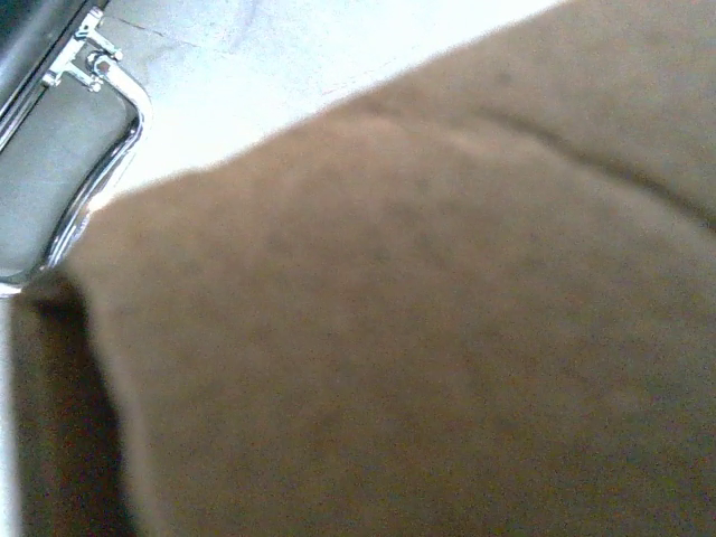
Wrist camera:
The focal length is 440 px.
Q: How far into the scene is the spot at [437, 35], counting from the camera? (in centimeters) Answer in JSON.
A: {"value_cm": 26.4}
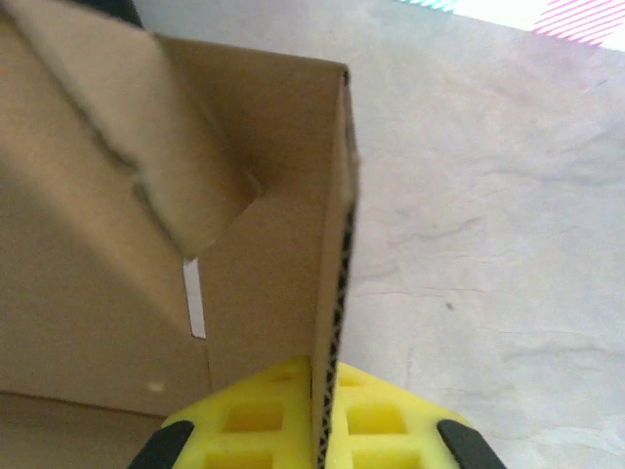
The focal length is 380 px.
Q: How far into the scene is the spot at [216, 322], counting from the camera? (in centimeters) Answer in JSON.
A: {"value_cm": 13.3}
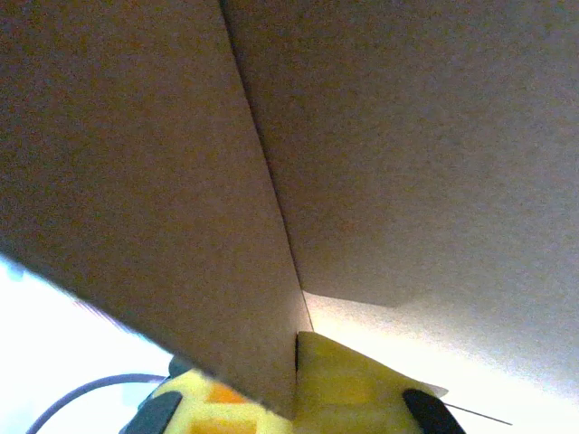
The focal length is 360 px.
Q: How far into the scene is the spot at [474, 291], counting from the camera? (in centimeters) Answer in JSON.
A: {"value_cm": 7.1}
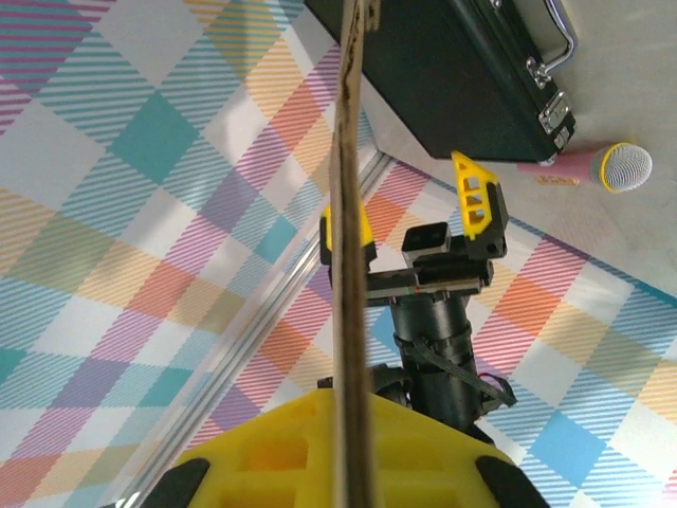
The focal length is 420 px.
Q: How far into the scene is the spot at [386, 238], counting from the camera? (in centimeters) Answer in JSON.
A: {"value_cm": 90.6}
